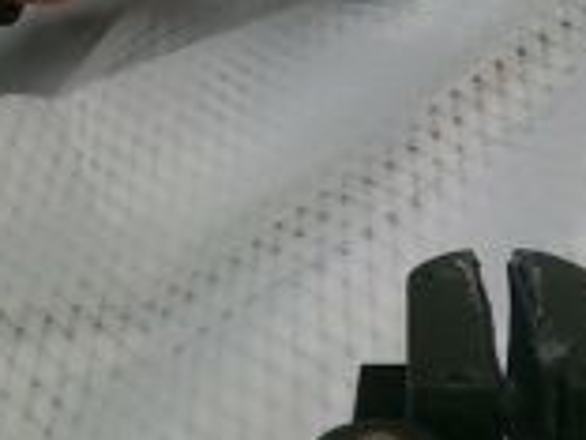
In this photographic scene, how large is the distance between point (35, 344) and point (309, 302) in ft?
0.236

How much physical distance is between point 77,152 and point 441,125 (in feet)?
0.368

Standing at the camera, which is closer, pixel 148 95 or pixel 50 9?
pixel 148 95

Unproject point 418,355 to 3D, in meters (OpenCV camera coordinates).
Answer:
(0.013, 0.014, 0.083)

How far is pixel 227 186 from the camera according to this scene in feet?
0.783

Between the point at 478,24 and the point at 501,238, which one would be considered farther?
the point at 478,24

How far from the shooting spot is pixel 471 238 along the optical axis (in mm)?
196

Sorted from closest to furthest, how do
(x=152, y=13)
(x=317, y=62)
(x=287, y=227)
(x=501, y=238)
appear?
1. (x=501, y=238)
2. (x=287, y=227)
3. (x=317, y=62)
4. (x=152, y=13)

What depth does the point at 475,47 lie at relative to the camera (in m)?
0.227

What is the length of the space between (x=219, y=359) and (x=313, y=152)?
0.065 metres

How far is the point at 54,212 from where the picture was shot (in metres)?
0.249

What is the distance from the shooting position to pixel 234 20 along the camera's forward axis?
0.948 ft

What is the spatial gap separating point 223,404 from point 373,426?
0.122 meters

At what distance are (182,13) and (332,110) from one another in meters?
0.089

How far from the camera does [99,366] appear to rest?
0.213 m

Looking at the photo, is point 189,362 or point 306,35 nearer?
point 189,362

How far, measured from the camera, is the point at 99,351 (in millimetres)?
215

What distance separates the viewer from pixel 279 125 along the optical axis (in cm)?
24.4

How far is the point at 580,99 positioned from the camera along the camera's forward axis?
20.5 cm

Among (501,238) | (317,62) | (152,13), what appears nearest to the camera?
(501,238)

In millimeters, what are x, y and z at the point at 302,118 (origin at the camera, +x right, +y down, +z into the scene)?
(4, -29, 243)

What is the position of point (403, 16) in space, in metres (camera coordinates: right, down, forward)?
(0.034, -0.061, 0.250)

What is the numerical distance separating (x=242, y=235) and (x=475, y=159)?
65 millimetres
